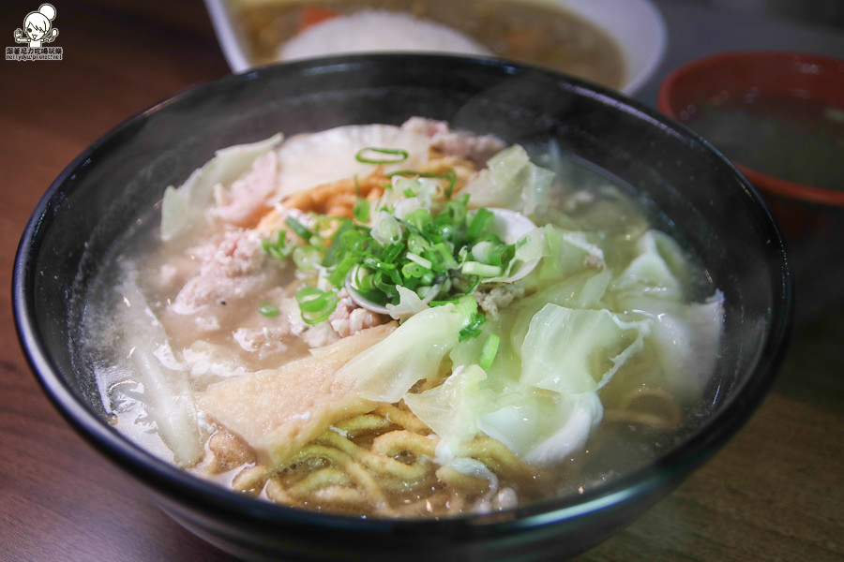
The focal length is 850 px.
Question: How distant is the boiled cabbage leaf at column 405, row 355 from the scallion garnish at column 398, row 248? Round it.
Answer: About 4 cm.

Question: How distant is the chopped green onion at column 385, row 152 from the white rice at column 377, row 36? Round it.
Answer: About 15 cm.

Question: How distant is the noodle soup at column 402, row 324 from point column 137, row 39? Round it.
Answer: About 27 cm.

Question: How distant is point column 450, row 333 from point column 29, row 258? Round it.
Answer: About 11 cm.

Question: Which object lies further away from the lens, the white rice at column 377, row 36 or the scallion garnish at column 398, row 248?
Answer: The white rice.

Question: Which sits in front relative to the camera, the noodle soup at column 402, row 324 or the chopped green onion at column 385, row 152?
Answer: The noodle soup.

